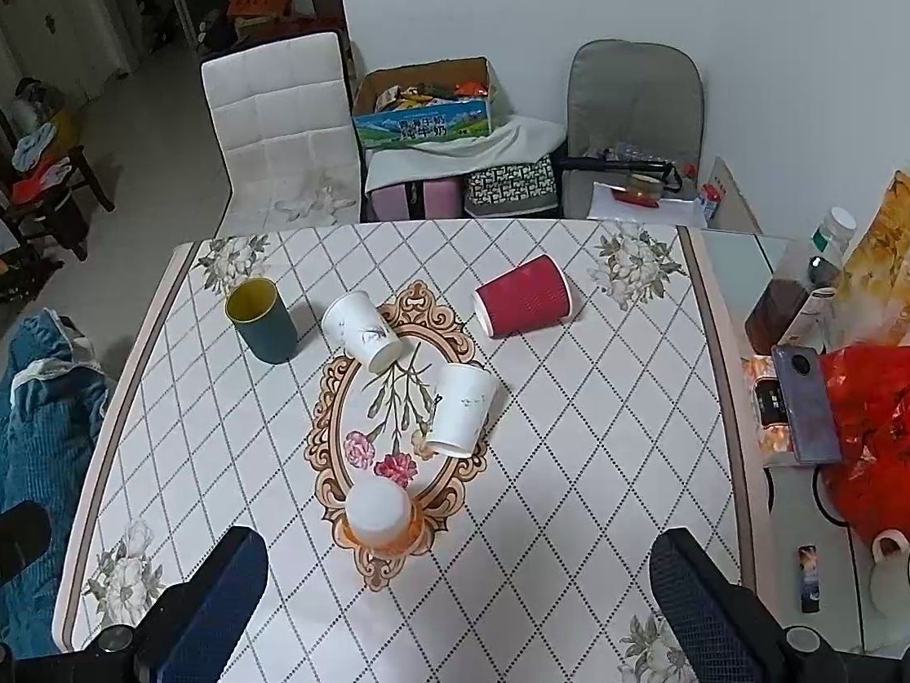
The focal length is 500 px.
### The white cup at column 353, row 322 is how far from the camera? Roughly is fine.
65 cm

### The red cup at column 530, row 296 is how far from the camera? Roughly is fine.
65 cm

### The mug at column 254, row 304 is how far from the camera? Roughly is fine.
66 cm

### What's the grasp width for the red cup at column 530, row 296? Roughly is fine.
9 cm

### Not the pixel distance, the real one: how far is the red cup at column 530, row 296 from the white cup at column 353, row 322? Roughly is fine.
24 cm

